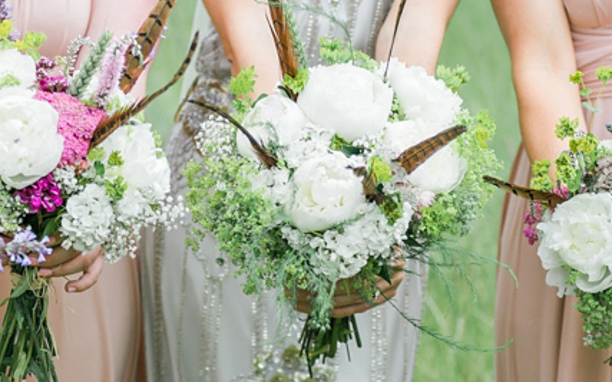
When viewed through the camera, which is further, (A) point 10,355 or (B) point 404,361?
(B) point 404,361

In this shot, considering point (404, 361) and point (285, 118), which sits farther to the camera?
point (404, 361)

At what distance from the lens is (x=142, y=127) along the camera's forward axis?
2.86 m

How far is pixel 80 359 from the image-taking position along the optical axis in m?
3.54

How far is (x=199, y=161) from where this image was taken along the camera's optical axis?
3.13 meters

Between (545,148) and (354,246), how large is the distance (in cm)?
87

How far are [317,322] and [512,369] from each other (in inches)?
43.4

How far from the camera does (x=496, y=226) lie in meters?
7.16

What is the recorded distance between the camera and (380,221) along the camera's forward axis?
2722 millimetres

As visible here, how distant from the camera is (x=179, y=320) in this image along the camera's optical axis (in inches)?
143

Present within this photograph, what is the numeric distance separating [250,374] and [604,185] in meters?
1.12

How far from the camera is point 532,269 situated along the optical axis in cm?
362

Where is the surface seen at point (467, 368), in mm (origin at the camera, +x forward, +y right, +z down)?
(6055, 746, 815)

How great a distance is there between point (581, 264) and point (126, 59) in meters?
1.10

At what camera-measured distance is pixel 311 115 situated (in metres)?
2.76

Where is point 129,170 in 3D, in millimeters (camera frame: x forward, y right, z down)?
(2827, -375, -44)

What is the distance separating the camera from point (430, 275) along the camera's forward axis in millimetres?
4142

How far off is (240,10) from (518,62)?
2.45 ft

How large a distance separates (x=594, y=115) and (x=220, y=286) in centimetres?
110

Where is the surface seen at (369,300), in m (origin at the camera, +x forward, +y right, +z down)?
(2.92, 0.14, 0.24)

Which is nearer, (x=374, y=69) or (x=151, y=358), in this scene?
(x=374, y=69)
